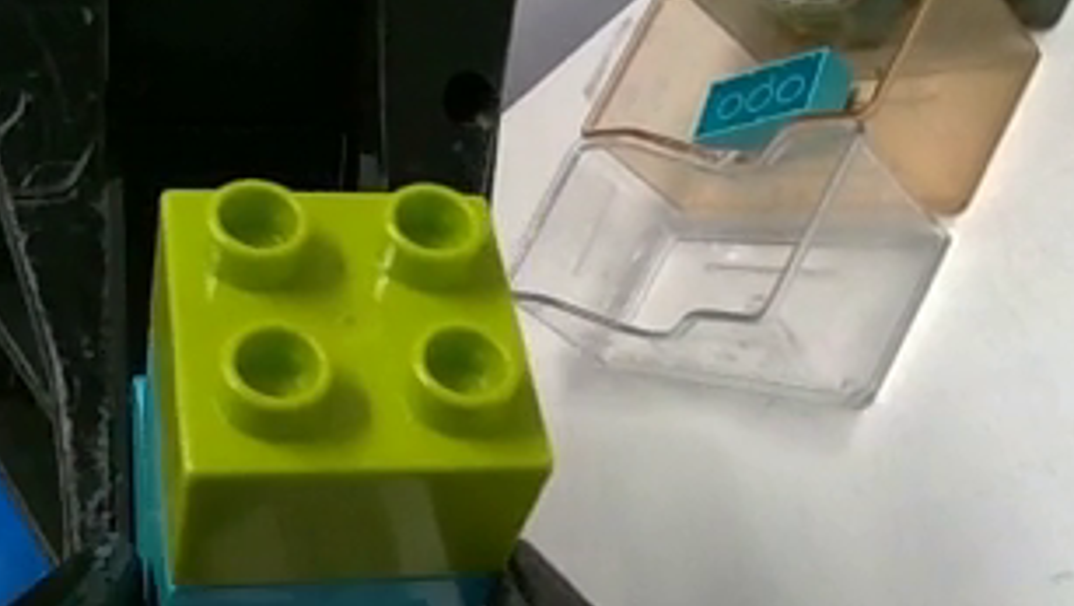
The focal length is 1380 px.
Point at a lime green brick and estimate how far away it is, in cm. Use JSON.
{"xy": [344, 387], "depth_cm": 11.5}
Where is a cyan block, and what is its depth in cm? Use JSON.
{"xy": [739, 106], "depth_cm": 58.9}
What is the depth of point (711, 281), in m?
0.583
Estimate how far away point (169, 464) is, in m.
0.118
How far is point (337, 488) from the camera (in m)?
0.113
